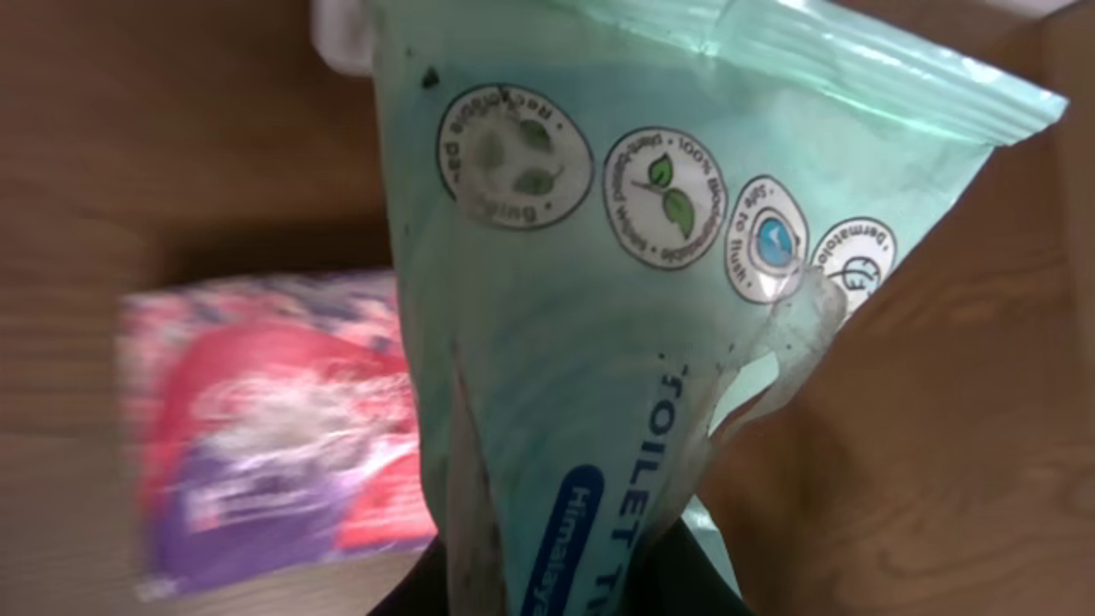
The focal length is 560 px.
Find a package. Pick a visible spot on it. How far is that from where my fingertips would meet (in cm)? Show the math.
Where the fingertips would meet: at (544, 506), depth ≈ 9.5 cm
Package: at (271, 421), depth ≈ 22.0 cm
Forward = object depth - fingertip depth = 22.0 - 9.5 = 12.5 cm
Right of the fingertips ≈ -11.0 cm
Down from the fingertips ≈ 1.1 cm
Distance = √(forward² + right² + down²) = √(12.5² + (-11.0)² + 1.1²) = 16.7 cm
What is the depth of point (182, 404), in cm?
21.4
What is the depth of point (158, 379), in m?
0.214
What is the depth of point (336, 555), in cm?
22.7
